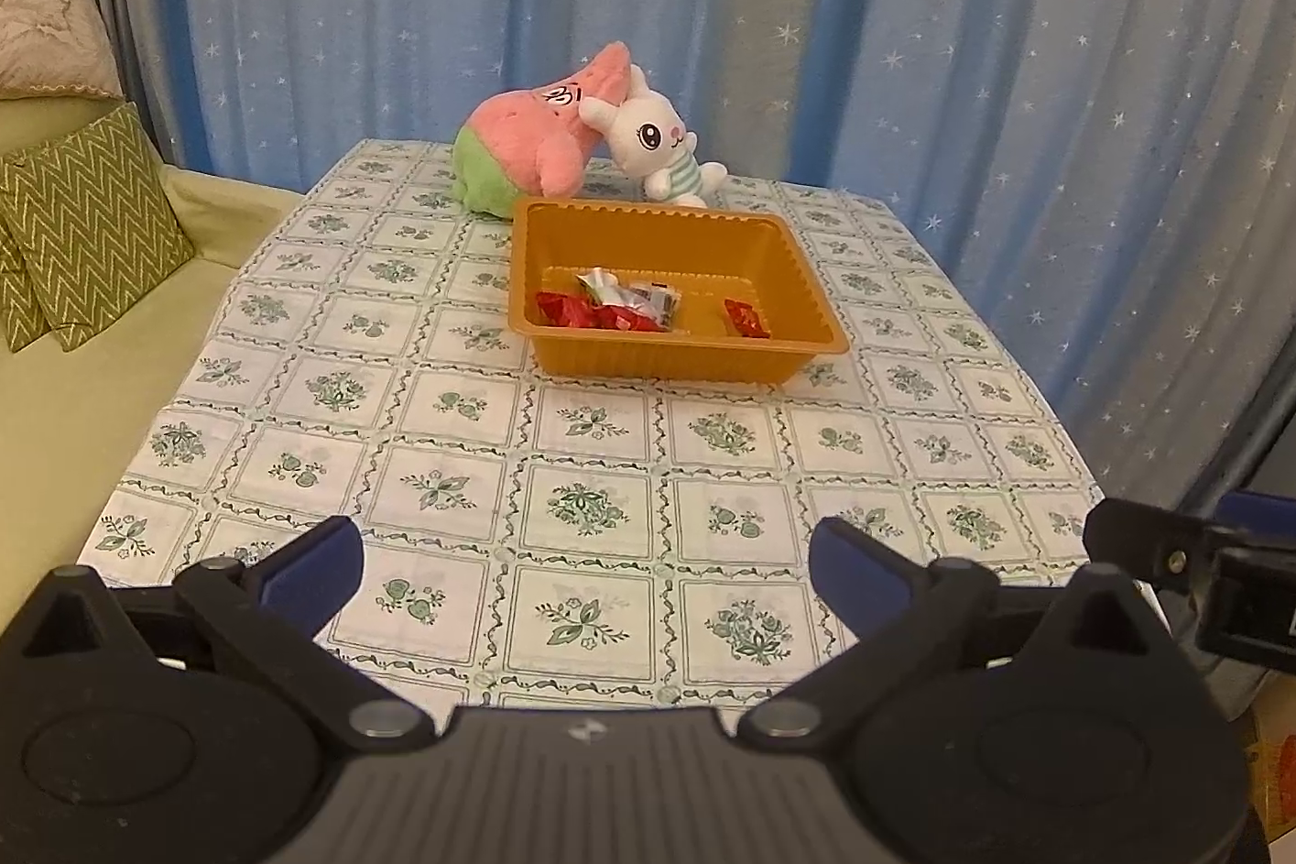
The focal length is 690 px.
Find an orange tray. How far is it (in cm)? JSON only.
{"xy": [672, 355], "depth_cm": 52.8}
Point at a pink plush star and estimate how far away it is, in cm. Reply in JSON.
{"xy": [538, 140], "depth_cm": 69.2}
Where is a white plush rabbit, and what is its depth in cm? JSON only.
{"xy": [652, 140], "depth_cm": 72.5}
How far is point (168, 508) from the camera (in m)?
0.389
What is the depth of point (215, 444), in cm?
44.2
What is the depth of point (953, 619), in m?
0.074
